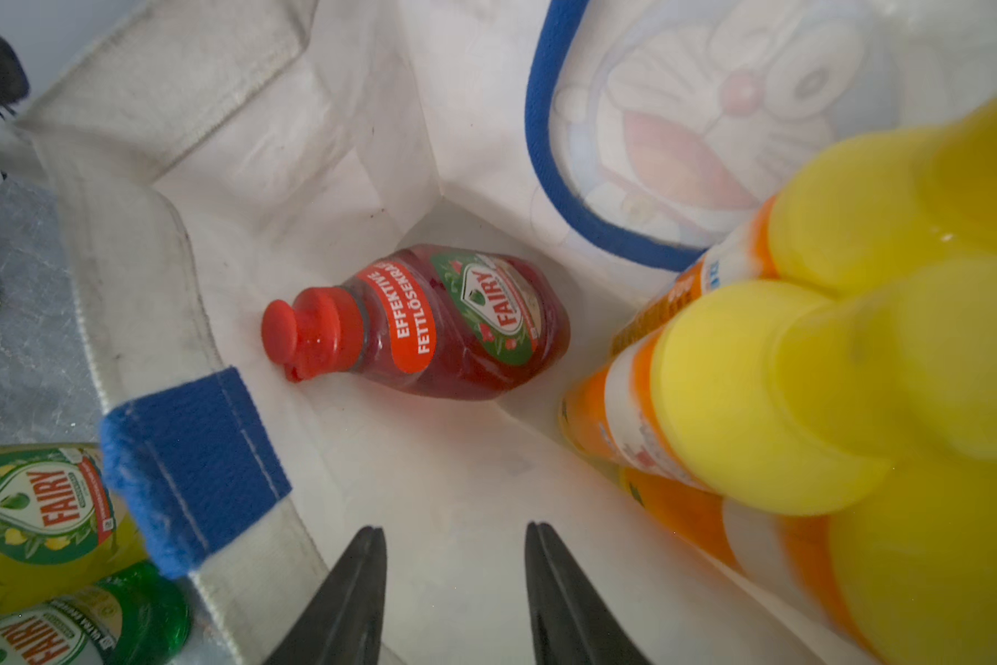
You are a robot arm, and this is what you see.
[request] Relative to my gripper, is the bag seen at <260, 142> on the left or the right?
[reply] Left
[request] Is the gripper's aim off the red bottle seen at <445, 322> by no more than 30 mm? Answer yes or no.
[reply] Yes
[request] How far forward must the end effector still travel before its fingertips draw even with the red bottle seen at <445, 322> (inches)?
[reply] 4.1 in
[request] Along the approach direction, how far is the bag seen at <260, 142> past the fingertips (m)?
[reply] 0.076 m
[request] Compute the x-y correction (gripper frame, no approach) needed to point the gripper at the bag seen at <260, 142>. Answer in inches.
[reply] Left: 2.6 in and up: 3.3 in
